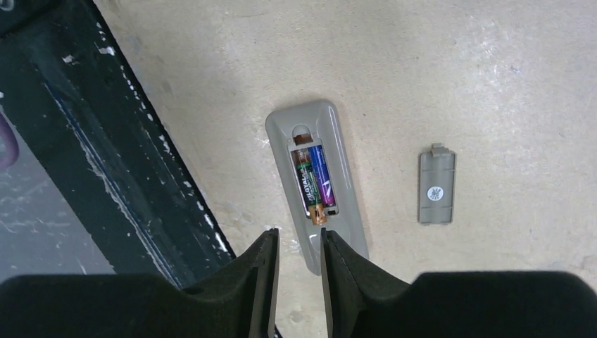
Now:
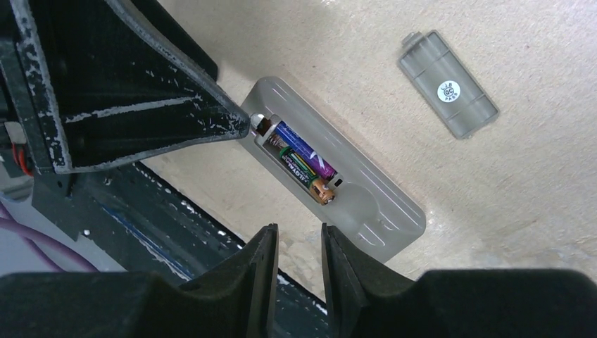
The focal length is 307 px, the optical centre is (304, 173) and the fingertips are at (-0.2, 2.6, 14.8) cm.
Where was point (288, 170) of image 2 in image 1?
[298, 182]
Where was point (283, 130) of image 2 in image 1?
[316, 152]
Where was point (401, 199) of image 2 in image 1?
[362, 239]
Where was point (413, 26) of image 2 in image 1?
[445, 139]
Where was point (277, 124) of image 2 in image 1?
[314, 145]
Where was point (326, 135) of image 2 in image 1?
[344, 173]
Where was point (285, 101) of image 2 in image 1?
[332, 128]
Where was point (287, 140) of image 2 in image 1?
[314, 161]
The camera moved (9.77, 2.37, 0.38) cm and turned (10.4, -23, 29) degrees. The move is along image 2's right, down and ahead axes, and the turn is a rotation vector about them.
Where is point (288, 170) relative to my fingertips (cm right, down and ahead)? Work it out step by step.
Match in image 1: (298, 182)
Lens distortion: small
With the camera's turn undone = (298, 182) rotated by (-10.4, 23, -29) degrees = (444, 209)
Parallax in x = 444 - 288 = 156 px
Pixels from centre = 444 - 304 = 140 px
Depth = (focal length * move right - pixels from centre * move ahead) / parallax = (307 * 9.77 - 140 * 0.38) / 156 = (2999.39 - 53.2) / 156 = 2946.19 / 156 = 18.9 cm
Right of the camera = (x - centre x) * depth / focal length = (288 - 304) * 18.9 / 307 = -1.0 cm
Down from the camera = (y - centre y) * depth / focal length = (170 - 173) * 18.9 / 307 = -0.2 cm
From the fingertips = (right, down, depth) - fingertips = (-1.0, -0.2, 18.9) - (-0.2, 2.6, 14.8) = (-0.8, -2.8, 4.1) cm
Between the fingers? no
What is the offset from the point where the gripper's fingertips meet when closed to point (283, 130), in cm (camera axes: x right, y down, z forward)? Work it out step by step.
Match in image 1: (316, 152)
Lens distortion: small
With the camera's turn undone = (316, 152) rotated by (-10.4, 23, -29) degrees = (445, 170)
Parallax in x = 445 - 283 = 162 px
Pixels from centre = 445 - 304 = 141 px
Depth = (focal length * move right - pixels from centre * move ahead) / parallax = (307 * 9.77 - 141 * 0.38) / 162 = (2999.39 - 53.58) / 162 = 2945.81 / 162 = 18.2 cm
Right of the camera = (x - centre x) * depth / focal length = (283 - 304) * 18.2 / 307 = -1.2 cm
Down from the camera = (y - centre y) * depth / focal length = (130 - 173) * 18.2 / 307 = -2.5 cm
From the fingertips = (right, down, depth) - fingertips = (-1.2, -2.5, 18.2) - (-0.2, 2.6, 14.8) = (-1.0, -5.1, 3.4) cm
Between the fingers? no
